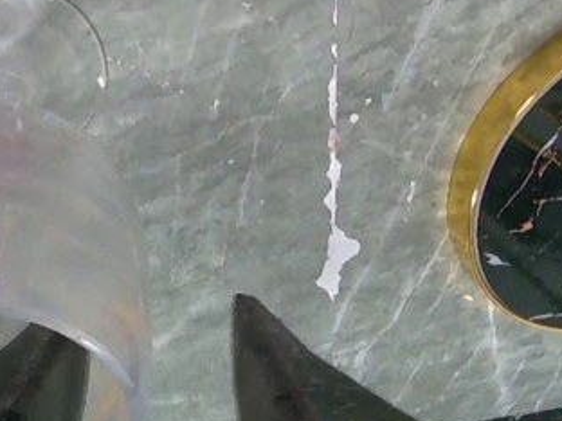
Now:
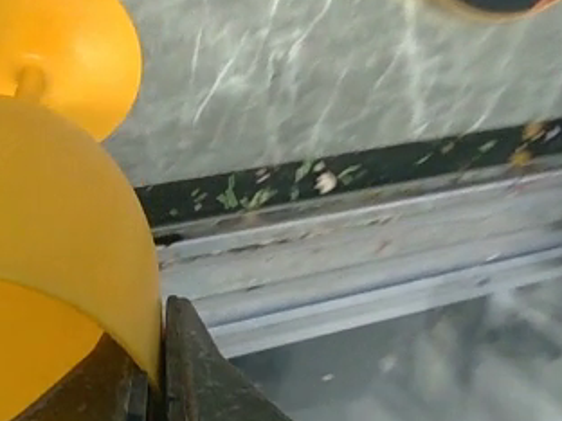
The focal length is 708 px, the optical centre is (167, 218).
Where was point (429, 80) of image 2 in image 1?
[517, 367]
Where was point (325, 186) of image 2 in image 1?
out of view
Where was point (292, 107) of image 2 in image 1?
hidden
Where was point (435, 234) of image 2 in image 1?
out of view
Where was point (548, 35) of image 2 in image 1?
out of view
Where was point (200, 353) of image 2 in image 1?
on the gripper
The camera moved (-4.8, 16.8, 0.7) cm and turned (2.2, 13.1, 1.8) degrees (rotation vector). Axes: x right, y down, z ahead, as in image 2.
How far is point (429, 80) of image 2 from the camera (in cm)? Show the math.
Same point in image 1: (517, 367)
Lens distortion: small
Without the rotation = (517, 367) rotated by (-2.2, -13.1, -1.8) degrees = (340, 375)
Disparity in y = 375 − 80 = 295 px
Pixels from centre = 375 − 218 = 157 px
Depth = (focal length × move down − pixels from centre × move ahead) ÷ disparity = (708 × 16.8 − 157 × 0.7) ÷ 295 = (11894.4 − 109.9) ÷ 295 = 11784.5 ÷ 295 = 39.9 cm
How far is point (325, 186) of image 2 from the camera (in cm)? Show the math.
Same point in image 1: out of view, so can't triangulate
Estimated depth ≈ 42.5 cm
